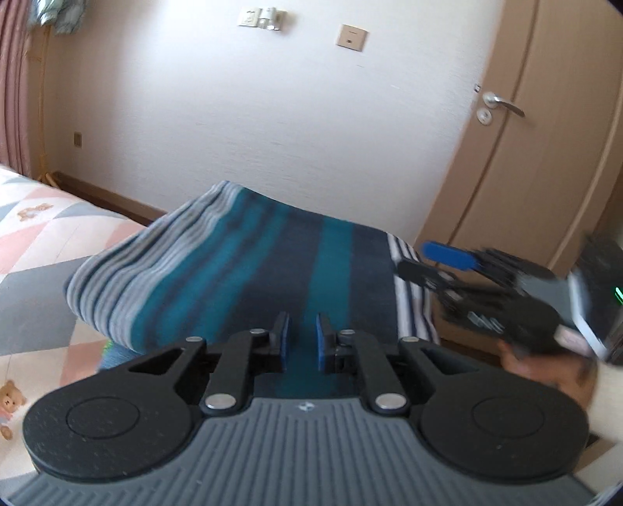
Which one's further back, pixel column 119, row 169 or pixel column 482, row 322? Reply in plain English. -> Pixel column 119, row 169, I'd say.
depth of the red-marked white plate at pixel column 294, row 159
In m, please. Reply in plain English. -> I can't answer that: there isn't a red-marked white plate in the photo.
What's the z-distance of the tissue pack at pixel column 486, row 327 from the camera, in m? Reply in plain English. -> I can't find the tissue pack in this picture.
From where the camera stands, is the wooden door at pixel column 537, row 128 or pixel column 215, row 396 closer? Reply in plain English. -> Pixel column 215, row 396, it seems.
